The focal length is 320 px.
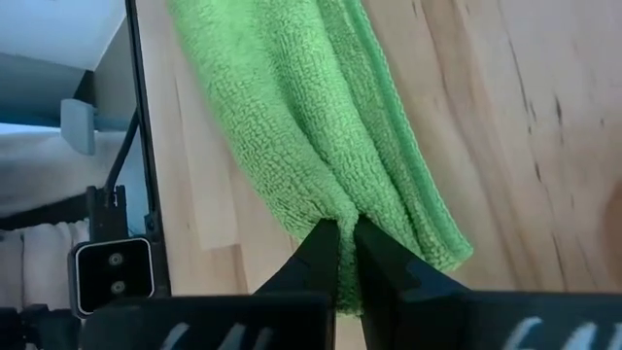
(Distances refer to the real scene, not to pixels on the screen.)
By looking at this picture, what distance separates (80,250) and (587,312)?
0.25 m

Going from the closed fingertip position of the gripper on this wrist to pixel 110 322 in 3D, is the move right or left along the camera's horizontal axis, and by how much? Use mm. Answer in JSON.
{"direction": "left", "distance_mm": 34}

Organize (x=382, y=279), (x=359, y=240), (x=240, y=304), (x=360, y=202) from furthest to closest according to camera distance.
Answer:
(x=360, y=202), (x=359, y=240), (x=382, y=279), (x=240, y=304)

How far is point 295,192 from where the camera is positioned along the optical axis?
114mm

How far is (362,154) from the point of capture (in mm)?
110

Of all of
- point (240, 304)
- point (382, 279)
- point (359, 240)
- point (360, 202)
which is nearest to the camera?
point (240, 304)

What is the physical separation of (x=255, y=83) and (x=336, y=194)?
0.196 feet

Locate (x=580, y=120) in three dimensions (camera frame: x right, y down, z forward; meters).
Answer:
(0.066, -0.014, 0.078)

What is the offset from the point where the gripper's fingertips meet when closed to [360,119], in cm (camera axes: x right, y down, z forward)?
(0.6, -3.9, 0.7)

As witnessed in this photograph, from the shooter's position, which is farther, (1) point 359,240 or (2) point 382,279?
(1) point 359,240

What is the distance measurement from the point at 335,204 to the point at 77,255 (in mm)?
190

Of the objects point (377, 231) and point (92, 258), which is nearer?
point (377, 231)

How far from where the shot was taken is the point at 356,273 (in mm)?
91

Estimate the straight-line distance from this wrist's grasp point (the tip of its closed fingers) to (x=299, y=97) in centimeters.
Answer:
5.3

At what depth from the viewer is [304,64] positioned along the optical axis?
12.3 cm

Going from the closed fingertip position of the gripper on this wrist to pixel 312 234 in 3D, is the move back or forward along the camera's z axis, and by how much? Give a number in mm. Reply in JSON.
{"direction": "back", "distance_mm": 21}

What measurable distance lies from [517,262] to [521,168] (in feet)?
0.08

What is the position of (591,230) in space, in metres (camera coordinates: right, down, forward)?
(0.068, 0.013, 0.076)

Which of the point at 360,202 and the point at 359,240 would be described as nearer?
the point at 359,240

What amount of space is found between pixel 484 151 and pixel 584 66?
0.03 m

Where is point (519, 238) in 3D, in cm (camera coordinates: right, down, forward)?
(5.6, 1.7, 8.6)

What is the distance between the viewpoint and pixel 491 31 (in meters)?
0.09

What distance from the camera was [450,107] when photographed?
0.323 feet

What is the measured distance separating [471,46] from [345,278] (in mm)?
80

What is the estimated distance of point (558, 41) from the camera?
3.19 inches

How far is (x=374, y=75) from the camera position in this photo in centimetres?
11.4

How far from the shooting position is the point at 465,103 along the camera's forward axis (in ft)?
0.31
